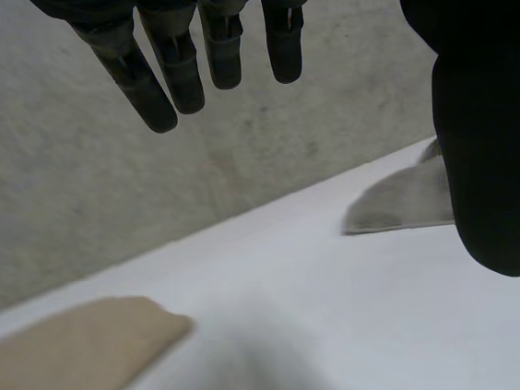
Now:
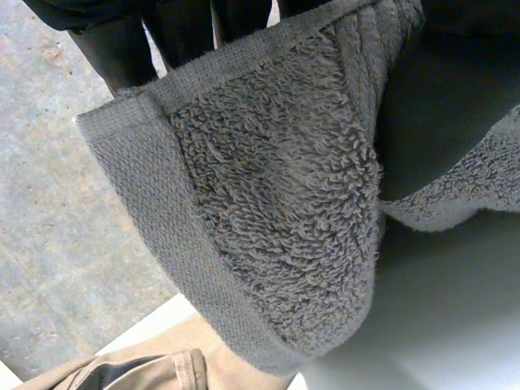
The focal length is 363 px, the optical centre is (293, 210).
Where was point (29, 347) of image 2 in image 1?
out of view
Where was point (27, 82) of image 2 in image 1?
out of view
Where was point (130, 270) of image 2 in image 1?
out of view
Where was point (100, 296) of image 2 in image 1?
out of view
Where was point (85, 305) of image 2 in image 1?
out of view
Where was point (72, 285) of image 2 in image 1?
out of view
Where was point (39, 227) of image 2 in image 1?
out of view
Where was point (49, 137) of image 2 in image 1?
out of view
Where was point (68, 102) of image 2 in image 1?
out of view
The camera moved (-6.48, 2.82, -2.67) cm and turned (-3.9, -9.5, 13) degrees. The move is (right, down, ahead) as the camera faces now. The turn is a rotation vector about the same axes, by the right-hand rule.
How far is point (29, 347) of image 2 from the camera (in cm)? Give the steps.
Same point in image 1: out of view, so can't triangulate
Estimated depth: about 54.3 cm
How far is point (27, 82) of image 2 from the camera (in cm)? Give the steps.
Same point in image 1: out of view, so can't triangulate
Estimated depth: about 51.1 cm
